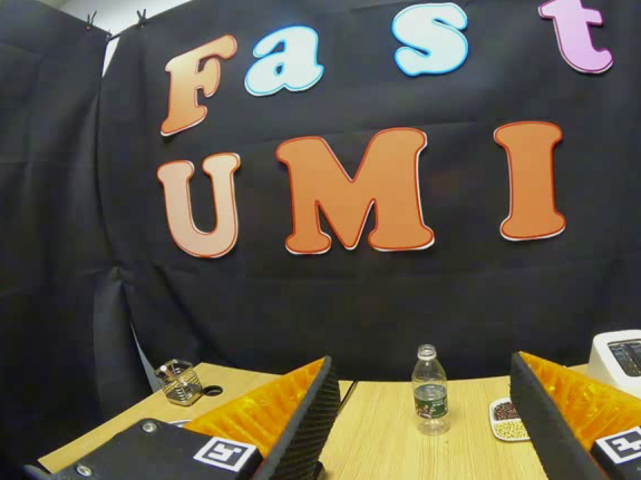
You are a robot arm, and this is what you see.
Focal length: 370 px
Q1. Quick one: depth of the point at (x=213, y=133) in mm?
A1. 921 millimetres

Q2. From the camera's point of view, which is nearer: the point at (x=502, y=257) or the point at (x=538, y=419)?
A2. The point at (x=538, y=419)

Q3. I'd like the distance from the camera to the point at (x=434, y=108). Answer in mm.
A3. 720 millimetres

